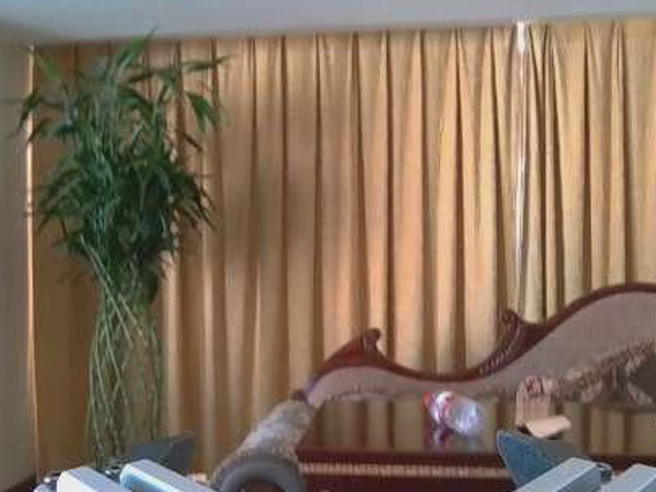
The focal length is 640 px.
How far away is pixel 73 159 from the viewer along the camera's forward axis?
100.44 inches

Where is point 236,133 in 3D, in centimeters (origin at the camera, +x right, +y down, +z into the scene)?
(-47.2, -56.9, 332.3)

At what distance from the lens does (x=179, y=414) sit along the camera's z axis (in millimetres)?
3254

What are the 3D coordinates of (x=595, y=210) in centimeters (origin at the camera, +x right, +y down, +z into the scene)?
(131.2, -17.2, 318.4)

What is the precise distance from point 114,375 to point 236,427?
0.869 metres

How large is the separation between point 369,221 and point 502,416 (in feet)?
6.711

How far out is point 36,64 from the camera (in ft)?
11.166

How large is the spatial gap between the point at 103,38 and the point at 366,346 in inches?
78.13

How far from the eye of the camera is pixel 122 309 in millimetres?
2584

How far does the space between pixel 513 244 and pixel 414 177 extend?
0.588 meters

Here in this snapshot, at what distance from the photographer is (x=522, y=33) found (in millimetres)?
3244

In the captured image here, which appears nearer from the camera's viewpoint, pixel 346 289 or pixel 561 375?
pixel 561 375

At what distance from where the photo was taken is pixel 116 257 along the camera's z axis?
2586 millimetres

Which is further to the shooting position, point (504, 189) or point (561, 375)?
point (504, 189)

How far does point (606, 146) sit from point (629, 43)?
1.707ft

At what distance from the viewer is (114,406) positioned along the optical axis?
256.7 centimetres

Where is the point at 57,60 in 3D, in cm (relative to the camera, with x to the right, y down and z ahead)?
(-140.0, -95.4, 334.8)

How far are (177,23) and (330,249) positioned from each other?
128.5cm

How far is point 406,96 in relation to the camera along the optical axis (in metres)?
3.266

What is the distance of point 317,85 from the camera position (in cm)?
330.8
